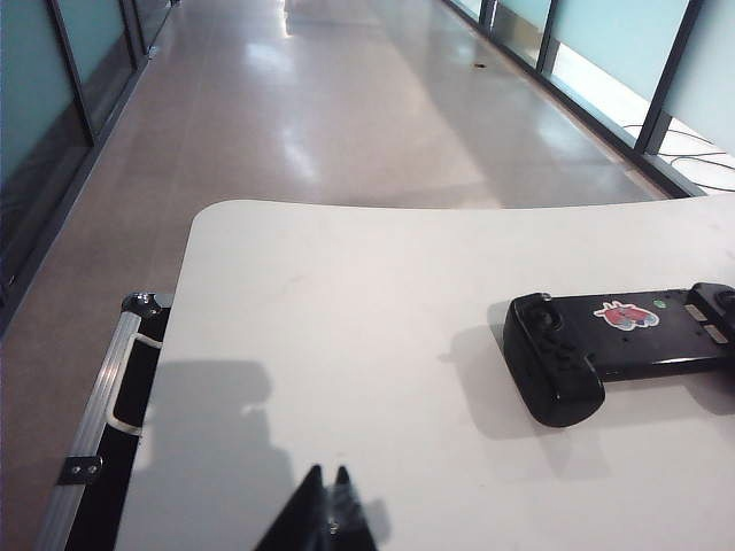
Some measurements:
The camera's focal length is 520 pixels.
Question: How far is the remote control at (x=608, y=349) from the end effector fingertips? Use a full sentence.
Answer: The separation between the fingertips and the remote control at (x=608, y=349) measures 0.352 m.

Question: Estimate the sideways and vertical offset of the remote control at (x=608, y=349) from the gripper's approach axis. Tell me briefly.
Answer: The gripper should go 0.181 m right and 0.160 m down.

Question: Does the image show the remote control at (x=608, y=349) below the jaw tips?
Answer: No.

